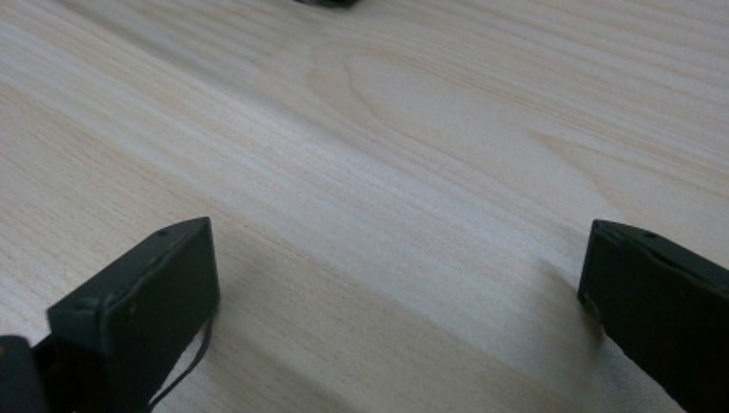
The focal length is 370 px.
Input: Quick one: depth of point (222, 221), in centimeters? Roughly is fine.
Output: 11
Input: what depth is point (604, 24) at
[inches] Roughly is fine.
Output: 6
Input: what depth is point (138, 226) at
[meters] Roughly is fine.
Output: 0.11
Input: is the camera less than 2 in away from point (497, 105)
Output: No.
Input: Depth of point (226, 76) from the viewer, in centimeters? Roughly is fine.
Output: 13
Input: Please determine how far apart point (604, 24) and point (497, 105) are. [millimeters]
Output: 64
